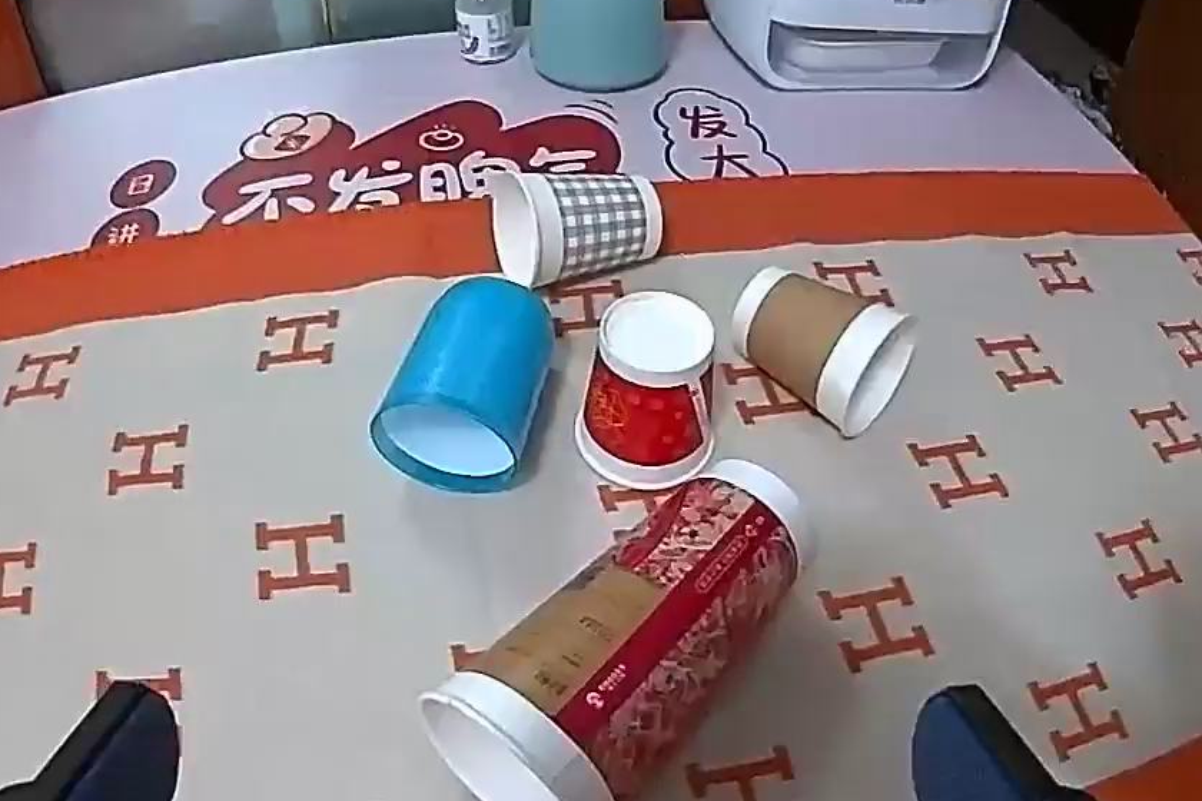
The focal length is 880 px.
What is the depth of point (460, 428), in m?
0.421
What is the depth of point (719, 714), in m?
0.375
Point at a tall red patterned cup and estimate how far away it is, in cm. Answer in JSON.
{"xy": [558, 724], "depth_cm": 29.0}
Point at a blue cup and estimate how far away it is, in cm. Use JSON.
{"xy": [455, 414], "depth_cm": 41.1}
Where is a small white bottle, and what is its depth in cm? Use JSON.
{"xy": [487, 7], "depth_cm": 70.0}
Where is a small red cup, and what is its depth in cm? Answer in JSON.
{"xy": [647, 414], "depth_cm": 41.6}
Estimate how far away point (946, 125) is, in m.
0.683
